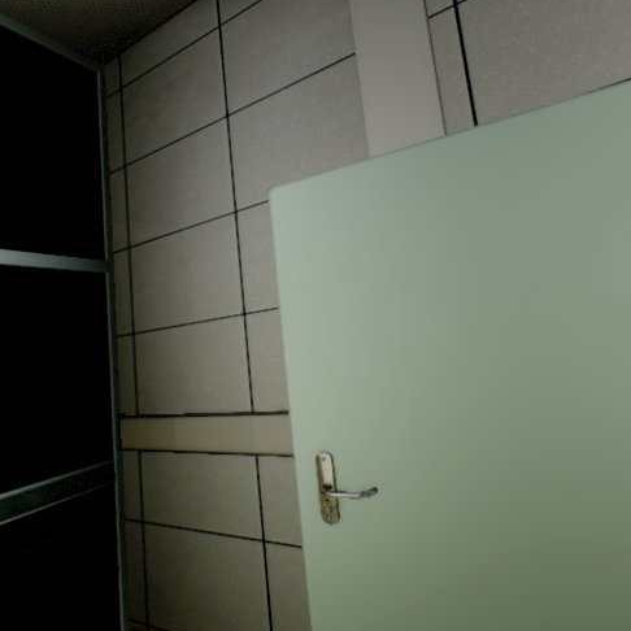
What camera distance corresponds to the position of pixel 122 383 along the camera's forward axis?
2.43 metres

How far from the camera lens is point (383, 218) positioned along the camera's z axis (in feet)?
4.44

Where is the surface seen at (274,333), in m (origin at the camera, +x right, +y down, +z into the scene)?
(-0.17, 0.07, 1.84)

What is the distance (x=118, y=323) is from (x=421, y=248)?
1874mm

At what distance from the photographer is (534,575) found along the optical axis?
116cm

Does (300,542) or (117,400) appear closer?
(300,542)

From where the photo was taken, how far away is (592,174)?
107 centimetres

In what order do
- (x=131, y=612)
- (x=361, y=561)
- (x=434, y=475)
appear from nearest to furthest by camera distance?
(x=434, y=475), (x=361, y=561), (x=131, y=612)

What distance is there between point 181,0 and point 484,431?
2.47 metres

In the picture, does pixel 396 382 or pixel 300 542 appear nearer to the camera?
pixel 396 382

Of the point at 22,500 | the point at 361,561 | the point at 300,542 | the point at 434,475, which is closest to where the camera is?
the point at 434,475

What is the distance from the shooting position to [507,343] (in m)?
1.18

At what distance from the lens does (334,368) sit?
1439 mm

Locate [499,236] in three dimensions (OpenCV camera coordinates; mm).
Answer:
(547, -236, 1186)

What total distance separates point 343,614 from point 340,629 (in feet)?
0.15

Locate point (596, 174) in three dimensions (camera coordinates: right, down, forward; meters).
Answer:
(0.77, -0.39, 1.07)

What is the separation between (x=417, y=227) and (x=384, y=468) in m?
0.77

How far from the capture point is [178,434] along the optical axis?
83.0 inches

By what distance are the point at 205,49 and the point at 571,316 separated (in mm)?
2109

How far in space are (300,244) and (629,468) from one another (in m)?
1.17

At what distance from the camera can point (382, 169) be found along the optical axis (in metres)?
1.36

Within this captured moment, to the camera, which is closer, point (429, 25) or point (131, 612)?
point (429, 25)

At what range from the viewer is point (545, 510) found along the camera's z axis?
1.14 metres
